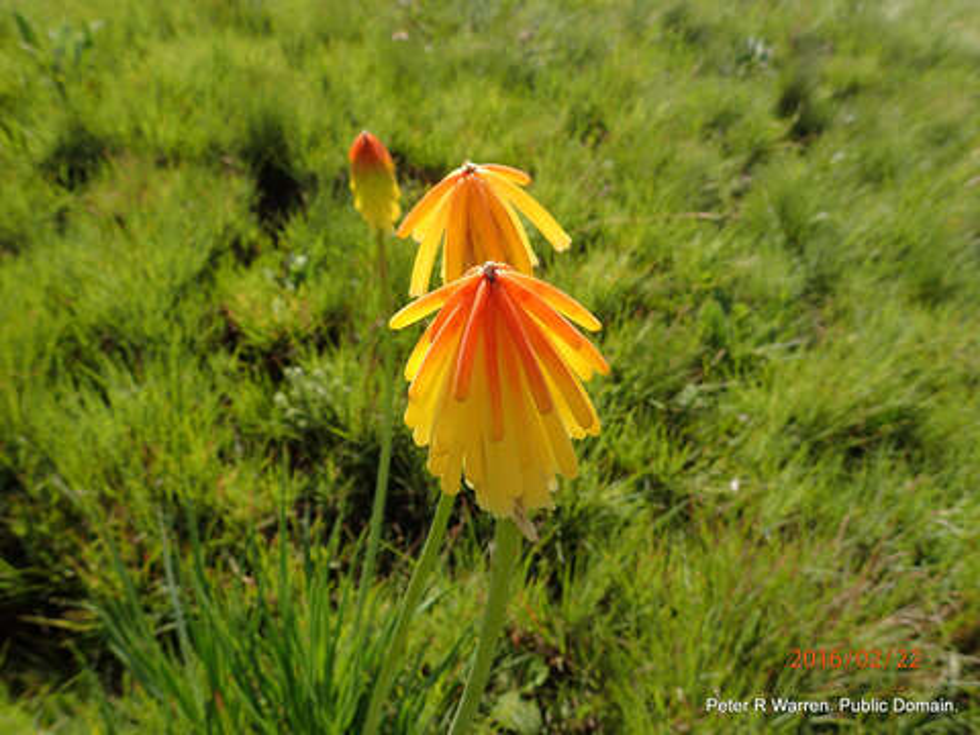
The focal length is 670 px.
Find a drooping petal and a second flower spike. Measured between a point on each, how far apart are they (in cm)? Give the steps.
Drooping petal: at (558, 301), depth ≈ 22.2 cm
Second flower spike: at (476, 223), depth ≈ 25.1 cm
Gap across the image ≈ 4.2 cm
Depth gap = 25.1 − 22.2 = 2.9 cm
Distance = √(gap across the image² + depth gap²) = √(4.2² + 2.9²) = 5.1 cm
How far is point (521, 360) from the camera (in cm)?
20.8
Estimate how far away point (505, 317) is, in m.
0.208
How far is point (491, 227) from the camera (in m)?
0.250
